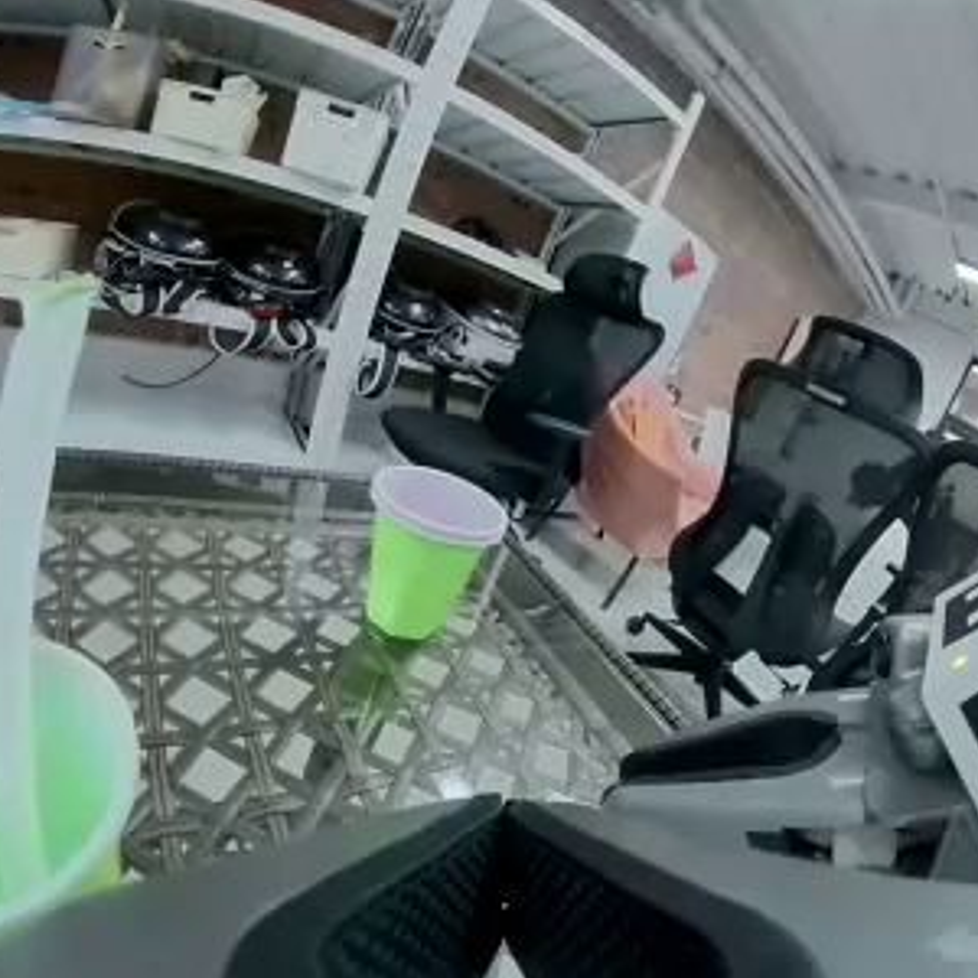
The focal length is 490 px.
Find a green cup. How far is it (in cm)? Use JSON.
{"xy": [415, 601], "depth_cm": 26.3}
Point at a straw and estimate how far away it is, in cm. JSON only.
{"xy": [60, 330], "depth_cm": 8.8}
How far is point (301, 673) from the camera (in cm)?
24.2
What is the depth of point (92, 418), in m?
1.33
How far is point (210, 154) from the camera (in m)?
0.96
